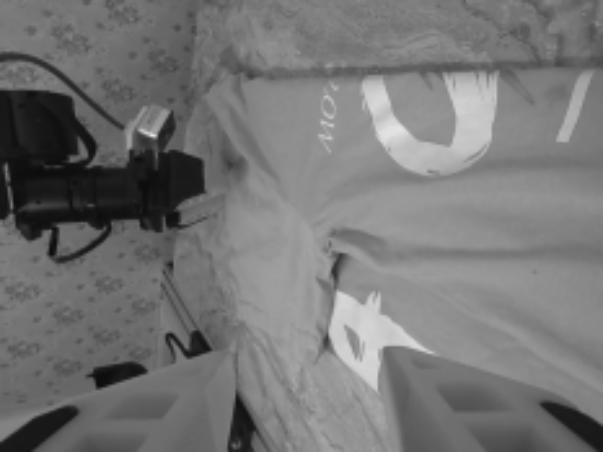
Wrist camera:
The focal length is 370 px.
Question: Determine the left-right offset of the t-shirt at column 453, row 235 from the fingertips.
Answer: right by 3.3 in

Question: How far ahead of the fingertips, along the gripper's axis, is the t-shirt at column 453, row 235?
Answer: 4.4 in

